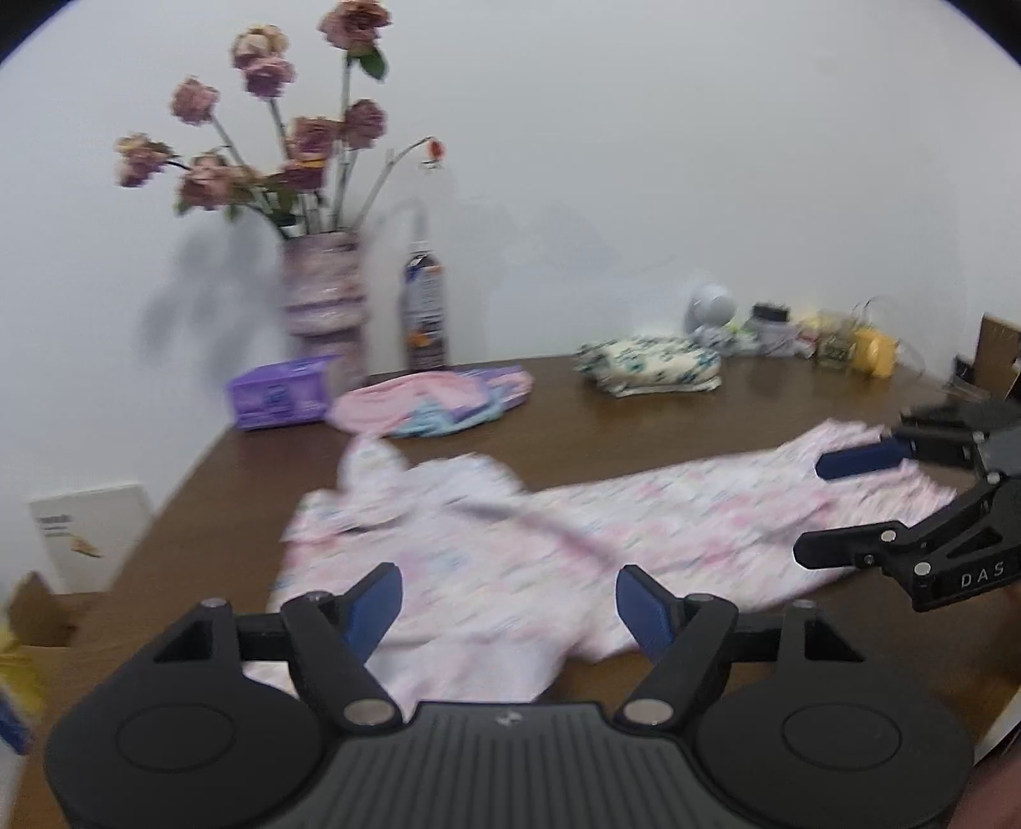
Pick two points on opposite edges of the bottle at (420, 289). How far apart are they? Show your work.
True size: about 6.3 cm
Edges: (402, 290), (443, 288)
Size in the image = sqrt((443 - 402)^2 + (290 - 288)^2) = 41 px
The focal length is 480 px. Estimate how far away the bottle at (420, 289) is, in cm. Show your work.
Distance = focal length * true size / size in the image = 480 * 6.3 / 41 = 73.8 cm
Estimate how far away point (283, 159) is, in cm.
60.8
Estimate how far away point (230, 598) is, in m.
0.274
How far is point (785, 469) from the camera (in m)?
0.375
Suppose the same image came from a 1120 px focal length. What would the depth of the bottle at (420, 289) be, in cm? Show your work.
Distance = focal length * true size / size in the image = 1120 * 6.3 / 41 = 172.1 cm
